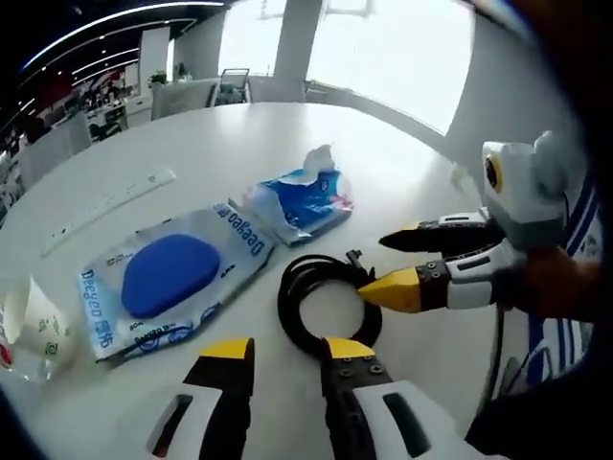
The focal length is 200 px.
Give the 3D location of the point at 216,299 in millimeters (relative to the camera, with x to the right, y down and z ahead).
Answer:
(-75, 53, 172)

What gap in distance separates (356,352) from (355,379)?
0.076 ft

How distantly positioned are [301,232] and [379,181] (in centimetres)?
23.7

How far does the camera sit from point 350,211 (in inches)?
11.45

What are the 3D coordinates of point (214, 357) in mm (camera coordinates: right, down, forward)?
(-39, 54, 78)

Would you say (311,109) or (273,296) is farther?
(311,109)

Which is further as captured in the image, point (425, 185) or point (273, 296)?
point (425, 185)

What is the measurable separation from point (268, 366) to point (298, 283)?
0.088 meters

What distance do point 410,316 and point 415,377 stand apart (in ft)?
0.230

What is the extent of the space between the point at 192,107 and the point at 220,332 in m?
1.169

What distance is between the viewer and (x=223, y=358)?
0.078 meters

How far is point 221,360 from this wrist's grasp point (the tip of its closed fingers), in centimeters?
5.8

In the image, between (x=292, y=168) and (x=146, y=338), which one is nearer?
(x=146, y=338)

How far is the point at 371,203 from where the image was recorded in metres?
0.314

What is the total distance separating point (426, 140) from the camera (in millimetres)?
1317

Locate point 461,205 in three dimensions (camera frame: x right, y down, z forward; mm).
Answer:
(431, -97, 400)

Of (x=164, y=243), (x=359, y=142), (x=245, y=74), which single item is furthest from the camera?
(x=245, y=74)

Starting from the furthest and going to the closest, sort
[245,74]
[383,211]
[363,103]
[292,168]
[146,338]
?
[245,74], [363,103], [292,168], [383,211], [146,338]

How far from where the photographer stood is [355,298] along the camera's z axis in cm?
20.0

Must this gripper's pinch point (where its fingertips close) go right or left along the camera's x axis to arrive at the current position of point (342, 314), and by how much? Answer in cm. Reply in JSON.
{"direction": "right", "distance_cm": 4.6}

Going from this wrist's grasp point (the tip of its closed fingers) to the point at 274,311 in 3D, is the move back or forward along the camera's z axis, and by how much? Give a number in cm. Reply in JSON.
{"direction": "forward", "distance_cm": 5.7}

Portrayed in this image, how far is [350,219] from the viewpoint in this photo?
279 millimetres

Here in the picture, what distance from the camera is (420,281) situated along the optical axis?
114 millimetres

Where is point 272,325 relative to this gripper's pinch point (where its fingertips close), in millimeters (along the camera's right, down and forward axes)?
(-21, 25, 48)

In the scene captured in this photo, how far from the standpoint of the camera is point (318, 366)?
0.152 metres

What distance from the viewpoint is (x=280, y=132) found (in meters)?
0.478

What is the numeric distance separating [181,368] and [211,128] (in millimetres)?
572
